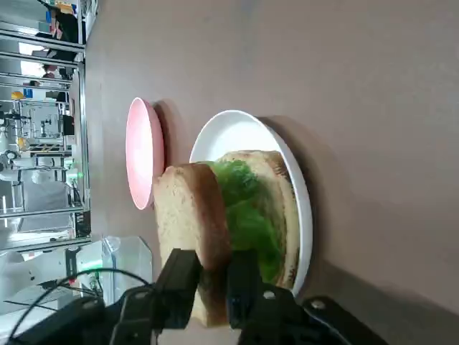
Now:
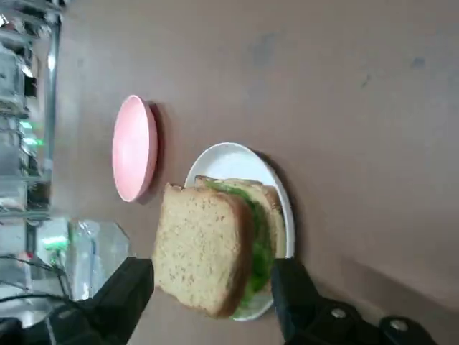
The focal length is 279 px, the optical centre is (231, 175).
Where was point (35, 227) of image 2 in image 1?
[75, 252]
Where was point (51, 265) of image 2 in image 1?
[91, 289]
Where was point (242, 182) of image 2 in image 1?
[238, 153]
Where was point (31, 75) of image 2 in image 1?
[69, 114]
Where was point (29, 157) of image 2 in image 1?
[73, 190]
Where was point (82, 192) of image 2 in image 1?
[112, 212]
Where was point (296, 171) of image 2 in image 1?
[302, 124]
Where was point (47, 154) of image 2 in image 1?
[86, 185]
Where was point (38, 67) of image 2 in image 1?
[73, 106]
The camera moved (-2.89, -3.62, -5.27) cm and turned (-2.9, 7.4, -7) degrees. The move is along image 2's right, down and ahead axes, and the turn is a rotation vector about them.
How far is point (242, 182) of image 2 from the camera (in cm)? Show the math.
Match in image 1: (238, 153)
Lens distortion: small
Corrected for the turn = (238, 153) rotated by (2.9, -7.4, 7) degrees = (205, 137)
Disparity in y = 137 - 182 = -45 px
Pixels from centre = 137 - 175 = -38 px
Depth = (focal length * move down - pixels from centre * move ahead) / disparity = (279 * (-3.62) - (-38) * (-5.27)) / (-45) = (-1009.98 - 200.26) / (-45) = -1210.24 / (-45) = 26.9 cm
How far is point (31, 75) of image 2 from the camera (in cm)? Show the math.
Match in image 1: (69, 114)
Lens distortion: small
Corrected for the turn = (69, 114) rotated by (2.9, -7.4, 7) degrees = (25, 69)
Disparity in x = 25 - 31 = -6 px, too small to triangulate
Depth ≈ 313.1 cm
